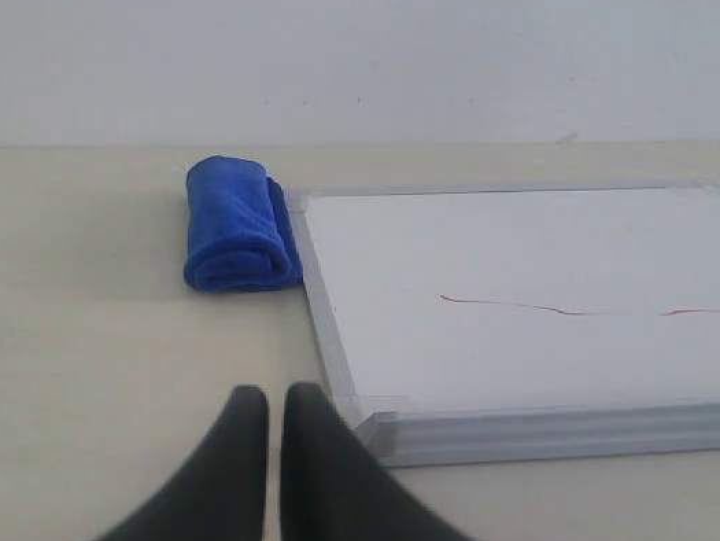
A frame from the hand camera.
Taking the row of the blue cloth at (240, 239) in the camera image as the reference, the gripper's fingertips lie below it.
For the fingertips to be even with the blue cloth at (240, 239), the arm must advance 32.4 cm.
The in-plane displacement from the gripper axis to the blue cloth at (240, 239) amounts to 2.7 cm to the left and 5.5 cm down.
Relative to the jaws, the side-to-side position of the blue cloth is 2.7 cm to the left.
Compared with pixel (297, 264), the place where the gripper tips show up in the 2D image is lower.
